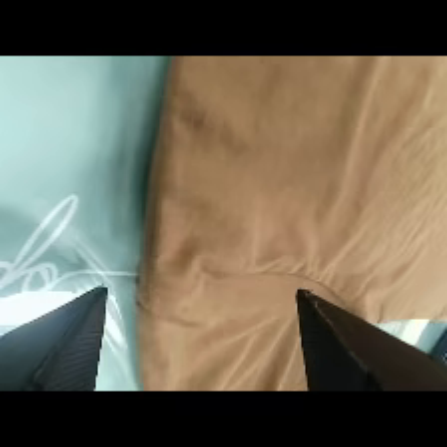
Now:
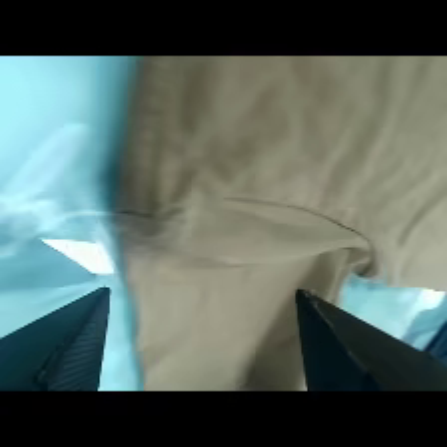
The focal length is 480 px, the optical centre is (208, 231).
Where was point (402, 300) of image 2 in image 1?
hidden
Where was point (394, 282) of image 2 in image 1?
hidden
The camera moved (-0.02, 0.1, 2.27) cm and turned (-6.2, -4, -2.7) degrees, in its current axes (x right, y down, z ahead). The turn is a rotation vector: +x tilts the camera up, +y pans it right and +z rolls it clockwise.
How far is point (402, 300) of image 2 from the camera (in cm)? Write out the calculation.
Match in image 1: hidden, so can't triangulate
Depth ≈ 43.5 cm
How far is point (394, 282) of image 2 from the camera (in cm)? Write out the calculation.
Match in image 1: hidden, so can't triangulate
Depth ≈ 39.0 cm
